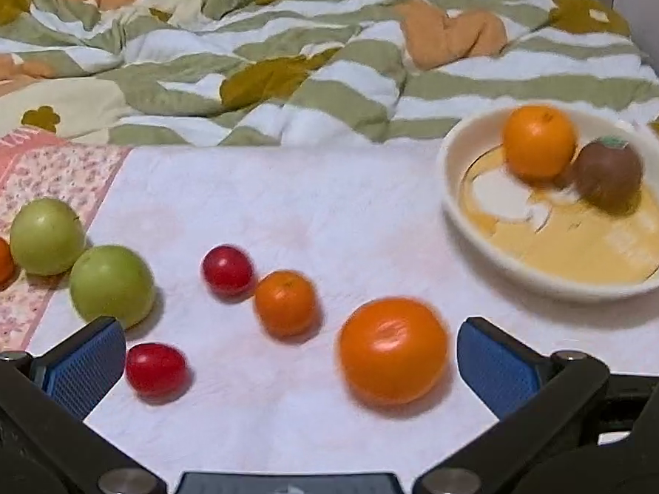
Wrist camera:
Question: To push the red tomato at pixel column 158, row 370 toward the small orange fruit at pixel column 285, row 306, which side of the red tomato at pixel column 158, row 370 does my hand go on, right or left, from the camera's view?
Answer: left

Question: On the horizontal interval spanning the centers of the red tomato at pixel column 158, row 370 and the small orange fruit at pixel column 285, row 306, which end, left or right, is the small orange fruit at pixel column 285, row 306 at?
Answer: right

